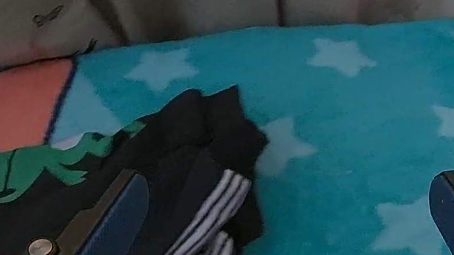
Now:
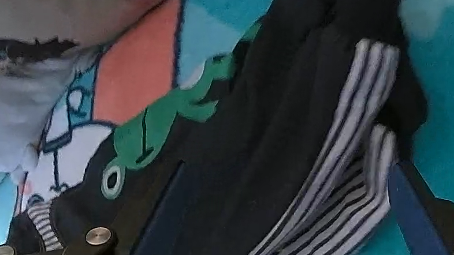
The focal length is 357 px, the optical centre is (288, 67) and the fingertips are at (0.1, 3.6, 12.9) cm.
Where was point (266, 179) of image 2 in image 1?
[132, 248]
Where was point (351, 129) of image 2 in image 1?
[205, 229]
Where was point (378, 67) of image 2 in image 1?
[234, 191]
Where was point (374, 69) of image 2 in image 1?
[232, 192]
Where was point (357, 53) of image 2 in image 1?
[223, 177]
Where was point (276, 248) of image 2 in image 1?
out of view
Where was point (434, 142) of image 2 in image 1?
[260, 254]
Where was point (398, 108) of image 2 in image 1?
[241, 223]
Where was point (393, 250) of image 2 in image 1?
out of view
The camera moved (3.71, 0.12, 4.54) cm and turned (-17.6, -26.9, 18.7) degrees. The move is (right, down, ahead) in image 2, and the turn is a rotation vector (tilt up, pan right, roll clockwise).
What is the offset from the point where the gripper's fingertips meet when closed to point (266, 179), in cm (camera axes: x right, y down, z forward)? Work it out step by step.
Same point in image 1: (132, 248)
Lens distortion: too large to triangulate
Depth by eye ≈ 14.3 cm
Right of the camera = (x − centre x) × depth ÷ focal length = (266 − 288) × 14.3 ÷ 357 = -0.9 cm
Down from the camera = (y − centre y) × depth ÷ focal length = (179 − 67) × 14.3 ÷ 357 = 4.5 cm
From the fingertips = (right, down, depth) − fingertips = (-0.9, 4.5, 14.3) − (0.1, 3.6, 12.9) = (-1.0, 0.9, 1.4) cm
Between the fingers? maybe
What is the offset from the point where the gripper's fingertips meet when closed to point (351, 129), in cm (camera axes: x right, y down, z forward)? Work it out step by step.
Same point in image 1: (205, 229)
Lens distortion: too large to triangulate
Depth by eye ≈ 13.3 cm
Right of the camera = (x − centre x) × depth ÷ focal length = (351 − 288) × 13.3 ÷ 357 = 2.3 cm
Down from the camera = (y − centre y) × depth ÷ focal length = (129 − 67) × 13.3 ÷ 357 = 2.3 cm
From the fingertips = (right, down, depth) − fingertips = (2.3, 2.3, 13.3) − (0.1, 3.6, 12.9) = (2.2, -1.3, 0.4) cm
Between the fingers? maybe
